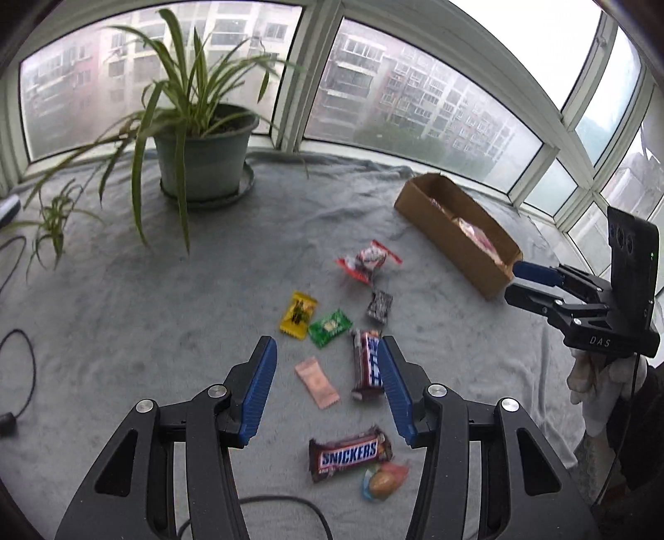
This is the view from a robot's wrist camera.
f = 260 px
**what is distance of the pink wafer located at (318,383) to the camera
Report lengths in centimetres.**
22.2

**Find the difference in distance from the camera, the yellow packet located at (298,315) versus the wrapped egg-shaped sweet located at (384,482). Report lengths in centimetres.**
8.6

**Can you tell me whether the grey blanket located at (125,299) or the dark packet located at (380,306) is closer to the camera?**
grey blanket

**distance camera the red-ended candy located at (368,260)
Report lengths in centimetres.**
30.3

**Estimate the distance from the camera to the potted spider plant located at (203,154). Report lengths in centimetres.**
24.5

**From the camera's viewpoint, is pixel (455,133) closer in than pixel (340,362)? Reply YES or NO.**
NO

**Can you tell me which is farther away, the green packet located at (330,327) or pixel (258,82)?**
pixel (258,82)

